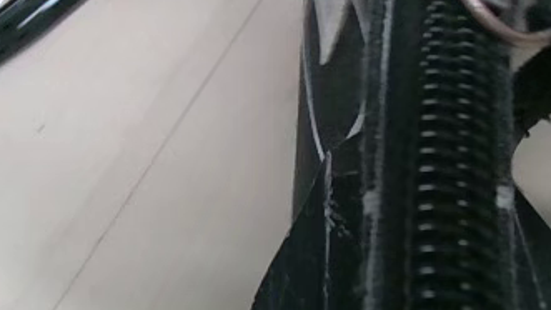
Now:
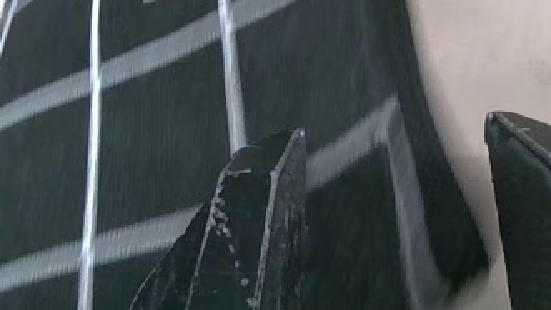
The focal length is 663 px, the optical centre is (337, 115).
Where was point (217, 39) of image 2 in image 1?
moved
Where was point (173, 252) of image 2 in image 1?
on the gripper
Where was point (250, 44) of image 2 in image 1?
moved
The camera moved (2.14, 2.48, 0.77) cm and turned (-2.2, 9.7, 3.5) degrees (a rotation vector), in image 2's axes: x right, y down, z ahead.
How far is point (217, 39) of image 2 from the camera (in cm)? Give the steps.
Match in image 1: it moved, so can't triangulate
Estimated depth ~ 14.3 cm
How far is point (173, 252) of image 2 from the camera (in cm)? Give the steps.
Match in image 1: it moves with the camera, so can't triangulate
Estimated depth ~ 6.7 cm
